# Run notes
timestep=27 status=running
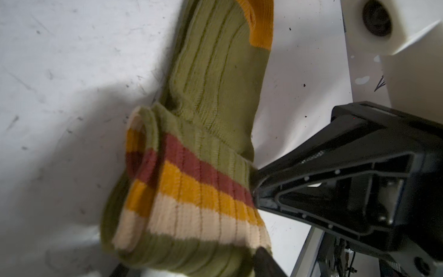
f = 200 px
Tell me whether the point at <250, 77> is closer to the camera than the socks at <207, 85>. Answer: no
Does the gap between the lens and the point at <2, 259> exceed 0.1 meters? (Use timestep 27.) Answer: no
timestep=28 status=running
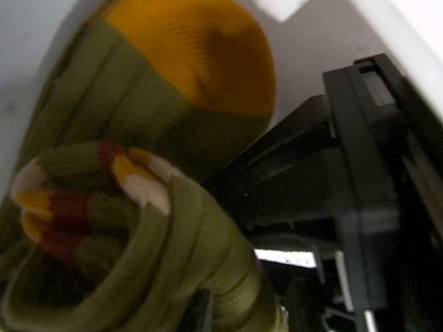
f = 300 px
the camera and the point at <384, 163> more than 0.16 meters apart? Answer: no
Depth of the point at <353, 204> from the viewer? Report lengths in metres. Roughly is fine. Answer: 0.07 meters
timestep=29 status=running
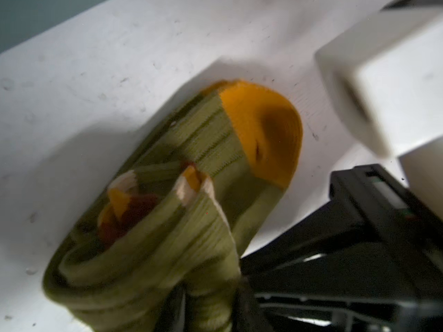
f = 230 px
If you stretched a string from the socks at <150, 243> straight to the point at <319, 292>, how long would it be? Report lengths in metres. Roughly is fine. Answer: 0.06 meters
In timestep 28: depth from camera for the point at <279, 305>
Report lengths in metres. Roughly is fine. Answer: 0.11 meters
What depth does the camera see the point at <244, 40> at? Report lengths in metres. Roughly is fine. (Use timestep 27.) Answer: 0.15 meters
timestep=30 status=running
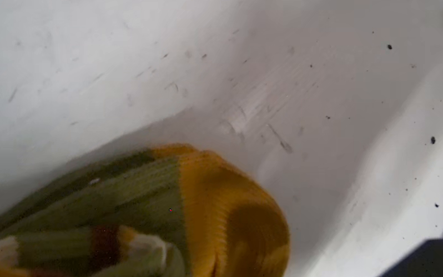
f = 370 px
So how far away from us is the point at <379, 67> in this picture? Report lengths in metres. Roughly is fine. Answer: 0.20 meters
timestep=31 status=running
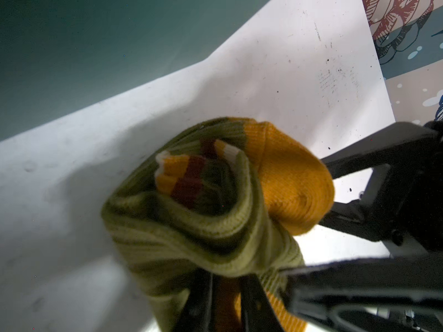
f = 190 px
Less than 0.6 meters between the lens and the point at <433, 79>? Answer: yes
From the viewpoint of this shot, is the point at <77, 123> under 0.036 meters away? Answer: no
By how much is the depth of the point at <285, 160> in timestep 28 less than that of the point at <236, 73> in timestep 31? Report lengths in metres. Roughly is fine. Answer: 0.04 meters
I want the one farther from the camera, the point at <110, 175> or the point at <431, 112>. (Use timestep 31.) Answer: the point at <431, 112>
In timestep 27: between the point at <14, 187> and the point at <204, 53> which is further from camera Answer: the point at <204, 53>
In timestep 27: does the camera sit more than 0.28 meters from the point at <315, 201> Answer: no
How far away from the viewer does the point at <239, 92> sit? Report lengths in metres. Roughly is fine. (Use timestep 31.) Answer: 0.14 meters
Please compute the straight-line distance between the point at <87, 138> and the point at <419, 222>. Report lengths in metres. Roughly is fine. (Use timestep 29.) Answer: 0.14 meters
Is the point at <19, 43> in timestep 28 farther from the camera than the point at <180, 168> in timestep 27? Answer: yes
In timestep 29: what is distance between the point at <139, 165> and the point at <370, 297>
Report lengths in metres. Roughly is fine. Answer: 0.10 meters
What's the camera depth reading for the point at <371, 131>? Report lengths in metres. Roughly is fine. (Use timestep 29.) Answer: 0.06 meters
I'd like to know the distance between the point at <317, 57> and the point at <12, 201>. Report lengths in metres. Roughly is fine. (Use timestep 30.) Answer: 0.13 meters
